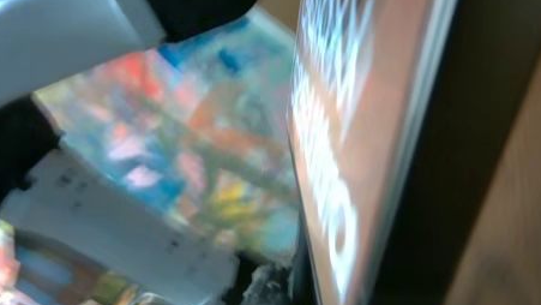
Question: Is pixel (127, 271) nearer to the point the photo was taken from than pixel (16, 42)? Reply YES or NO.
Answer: NO.

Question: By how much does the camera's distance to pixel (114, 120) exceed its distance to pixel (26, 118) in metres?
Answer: 0.839 m.

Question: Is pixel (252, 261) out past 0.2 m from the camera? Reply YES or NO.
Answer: YES.

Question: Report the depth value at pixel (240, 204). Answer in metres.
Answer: 1.279 m.

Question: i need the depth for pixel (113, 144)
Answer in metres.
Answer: 1.221 m.

